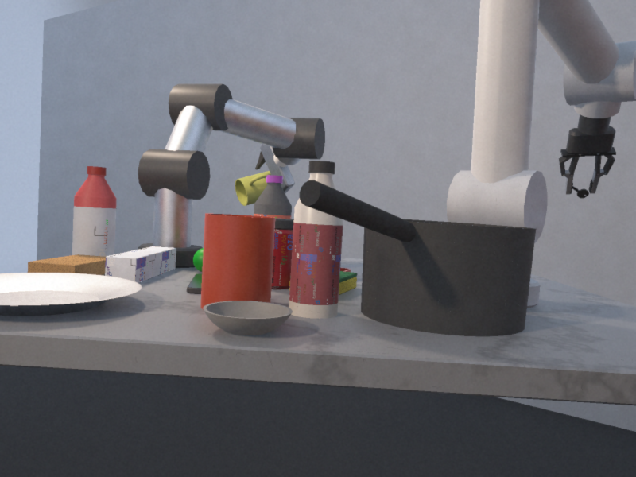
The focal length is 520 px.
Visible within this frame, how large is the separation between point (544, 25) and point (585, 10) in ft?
0.21

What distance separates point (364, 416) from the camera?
2.30m

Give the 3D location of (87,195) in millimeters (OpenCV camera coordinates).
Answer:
(-377, -71, 857)

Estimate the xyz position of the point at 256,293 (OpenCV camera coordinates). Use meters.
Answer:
(-0.069, 0.062, 0.585)

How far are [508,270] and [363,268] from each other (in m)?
0.17

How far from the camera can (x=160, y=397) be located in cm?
238.1

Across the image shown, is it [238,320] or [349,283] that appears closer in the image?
[238,320]

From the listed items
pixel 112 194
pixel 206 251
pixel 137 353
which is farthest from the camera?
pixel 112 194

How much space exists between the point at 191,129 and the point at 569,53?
68.1 cm

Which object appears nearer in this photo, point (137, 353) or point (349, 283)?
point (137, 353)

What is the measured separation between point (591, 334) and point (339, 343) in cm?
30.9

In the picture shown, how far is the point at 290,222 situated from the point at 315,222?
19.3 centimetres

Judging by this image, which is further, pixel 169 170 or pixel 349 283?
pixel 169 170

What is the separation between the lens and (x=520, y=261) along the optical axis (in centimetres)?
55.8

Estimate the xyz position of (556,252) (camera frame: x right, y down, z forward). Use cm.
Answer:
(113.8, 6.6, 248.9)

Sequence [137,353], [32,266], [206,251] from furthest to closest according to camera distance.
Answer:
[32,266]
[206,251]
[137,353]

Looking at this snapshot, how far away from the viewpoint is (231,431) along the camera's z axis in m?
2.07

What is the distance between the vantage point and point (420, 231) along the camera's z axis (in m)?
0.55

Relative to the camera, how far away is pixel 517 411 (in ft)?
8.13

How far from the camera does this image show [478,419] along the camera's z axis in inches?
92.56

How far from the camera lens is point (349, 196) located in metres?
0.46

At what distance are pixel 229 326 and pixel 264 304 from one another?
7.6 cm

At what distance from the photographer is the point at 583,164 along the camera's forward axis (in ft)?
7.95
